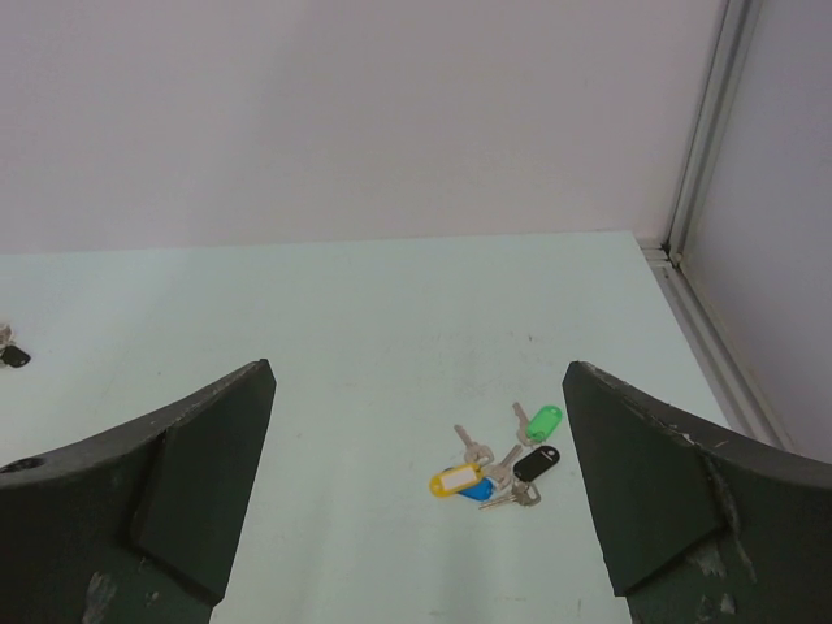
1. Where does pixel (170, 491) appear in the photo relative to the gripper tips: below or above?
below
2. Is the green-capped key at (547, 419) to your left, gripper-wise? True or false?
false
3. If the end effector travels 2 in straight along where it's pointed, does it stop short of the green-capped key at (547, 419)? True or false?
true
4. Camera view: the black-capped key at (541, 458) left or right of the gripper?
right
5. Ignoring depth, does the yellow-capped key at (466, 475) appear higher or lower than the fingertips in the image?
lower
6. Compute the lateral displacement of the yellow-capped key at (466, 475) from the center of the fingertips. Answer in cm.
right 4.0
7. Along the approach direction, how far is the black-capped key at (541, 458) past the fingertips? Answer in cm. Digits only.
10.8
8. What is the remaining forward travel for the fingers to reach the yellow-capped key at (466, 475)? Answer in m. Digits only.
0.093
